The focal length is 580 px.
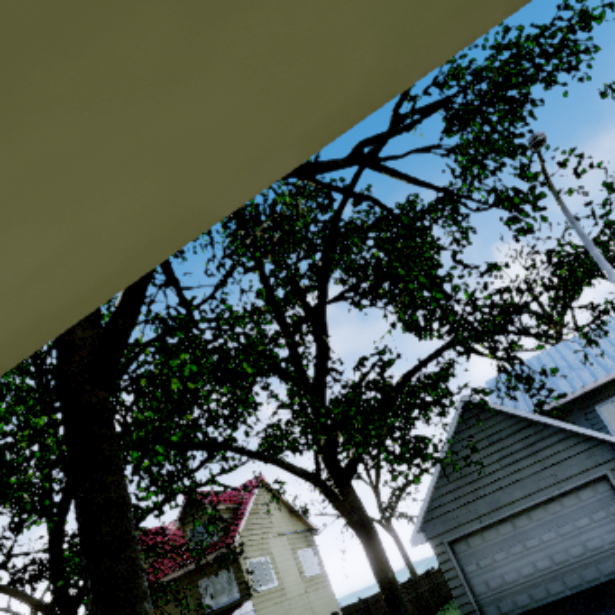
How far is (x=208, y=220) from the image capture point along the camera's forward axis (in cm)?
121

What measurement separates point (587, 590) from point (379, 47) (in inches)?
705

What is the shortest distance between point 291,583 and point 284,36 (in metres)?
30.8

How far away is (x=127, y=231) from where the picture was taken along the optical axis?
1.15m

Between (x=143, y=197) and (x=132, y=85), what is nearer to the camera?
(x=132, y=85)

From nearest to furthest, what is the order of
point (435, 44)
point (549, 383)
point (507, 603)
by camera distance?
point (435, 44)
point (507, 603)
point (549, 383)

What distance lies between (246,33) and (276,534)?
102ft

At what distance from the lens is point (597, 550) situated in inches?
614

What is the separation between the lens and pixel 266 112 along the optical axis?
1.02 metres

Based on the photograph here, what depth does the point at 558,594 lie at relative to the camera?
618 inches

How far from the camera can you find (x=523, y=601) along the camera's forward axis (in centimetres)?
1602

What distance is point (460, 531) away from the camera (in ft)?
56.3

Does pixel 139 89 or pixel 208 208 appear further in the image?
pixel 208 208

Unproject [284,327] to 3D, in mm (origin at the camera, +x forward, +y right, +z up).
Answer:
(17441, -710, -634)

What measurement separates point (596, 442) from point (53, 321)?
17.7 meters

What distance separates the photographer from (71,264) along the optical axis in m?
1.17

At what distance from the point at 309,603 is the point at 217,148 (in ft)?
104

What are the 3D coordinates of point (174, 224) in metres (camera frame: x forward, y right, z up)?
(1.18, -0.27, 0.17)

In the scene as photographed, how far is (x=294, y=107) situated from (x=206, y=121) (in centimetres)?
16

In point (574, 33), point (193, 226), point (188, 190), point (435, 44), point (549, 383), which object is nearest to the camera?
point (435, 44)

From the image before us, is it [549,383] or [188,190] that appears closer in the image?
[188,190]

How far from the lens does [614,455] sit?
1592 cm

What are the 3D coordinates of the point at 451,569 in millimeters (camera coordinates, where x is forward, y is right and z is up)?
(16989, 4327, -7872)
